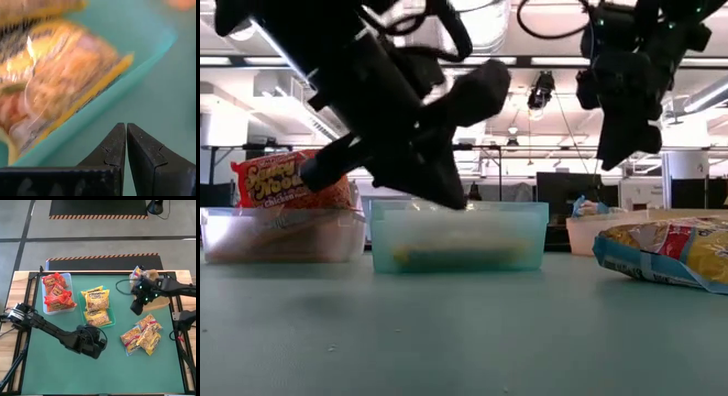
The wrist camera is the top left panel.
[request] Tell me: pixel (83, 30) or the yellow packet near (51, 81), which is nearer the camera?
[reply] The yellow packet near (51, 81)
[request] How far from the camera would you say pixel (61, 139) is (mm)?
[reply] 150mm
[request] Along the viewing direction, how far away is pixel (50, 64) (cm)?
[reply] 15.3cm
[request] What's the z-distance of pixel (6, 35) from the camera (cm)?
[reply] 16.7cm
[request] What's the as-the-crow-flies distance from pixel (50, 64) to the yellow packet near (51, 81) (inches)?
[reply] 0.7in
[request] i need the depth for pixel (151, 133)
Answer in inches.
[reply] 6.9in
